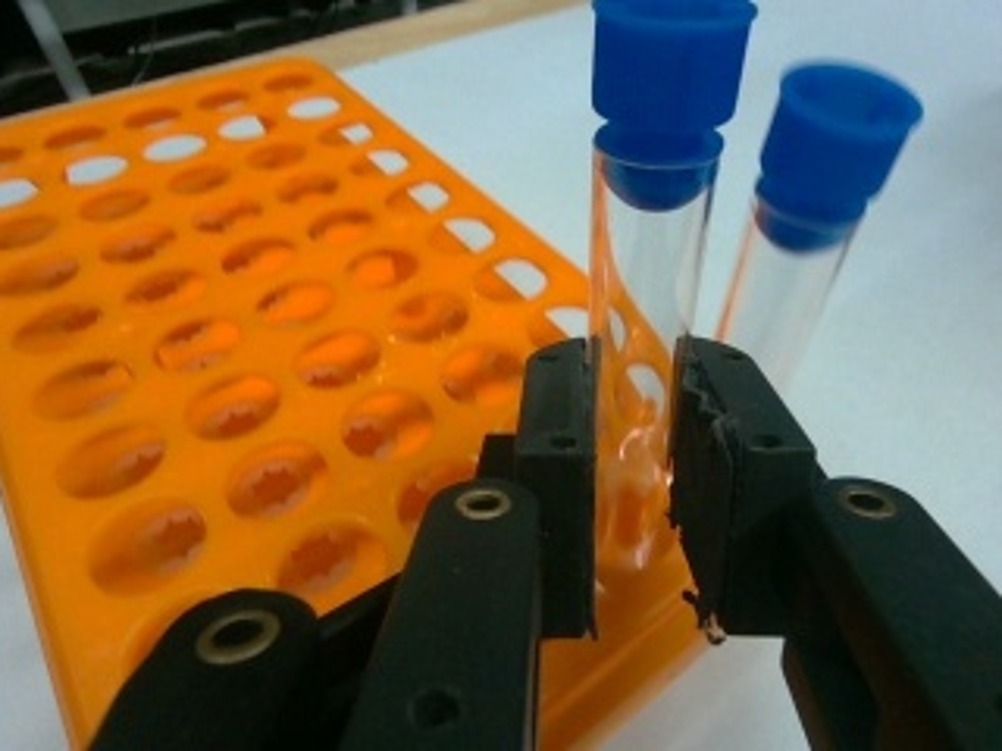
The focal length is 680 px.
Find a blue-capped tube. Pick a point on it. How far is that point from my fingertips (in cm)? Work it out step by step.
Where the fingertips would meet: pixel (628, 421), depth ≈ 11.4 cm
Blue-capped tube: pixel (850, 114), depth ≈ 7.7 cm
Forward = object depth - fingertip depth = 7.7 - 11.4 = -3.7 cm
Right of the fingertips ≈ 2.2 cm
Down from the fingertips ≈ -3.7 cm
Straight-line distance = sqrt(forward^2 + right^2 + down^2) = sqrt((-3.7)^2 + 2.2^2 + (-3.7)^2) = 5.7 cm
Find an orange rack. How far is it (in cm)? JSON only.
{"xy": [258, 305], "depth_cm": 15.8}
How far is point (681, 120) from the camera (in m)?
0.06
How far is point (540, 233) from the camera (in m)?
0.26
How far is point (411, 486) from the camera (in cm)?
12.6
